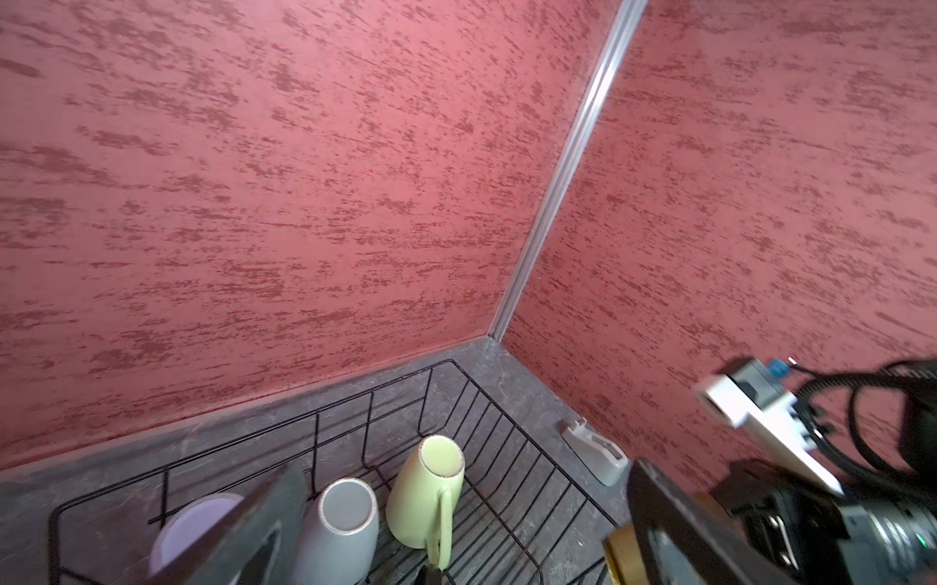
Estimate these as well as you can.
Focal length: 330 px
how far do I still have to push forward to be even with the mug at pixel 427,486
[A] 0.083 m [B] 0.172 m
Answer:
[B]
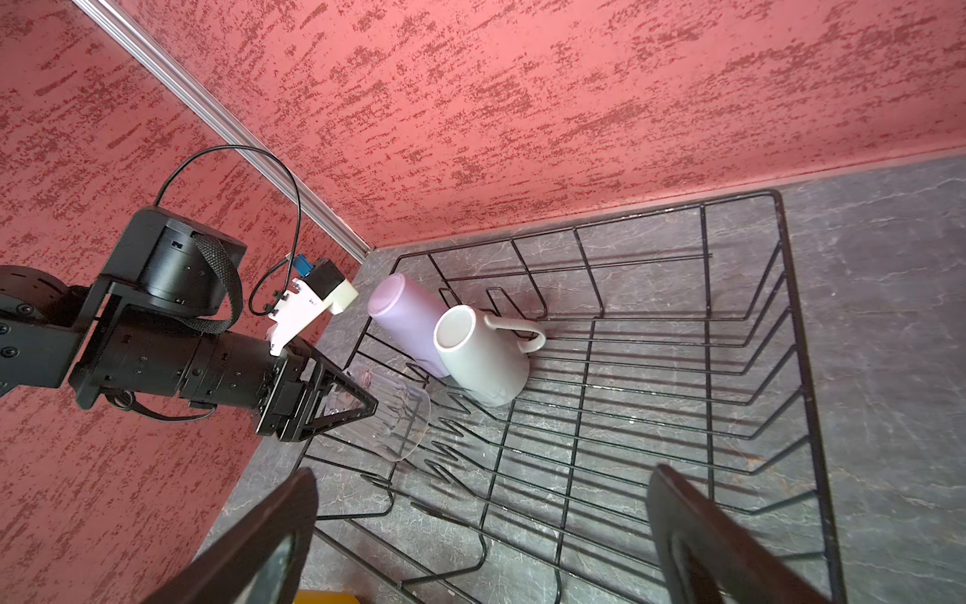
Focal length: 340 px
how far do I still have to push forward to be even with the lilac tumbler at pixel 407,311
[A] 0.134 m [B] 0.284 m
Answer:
[B]
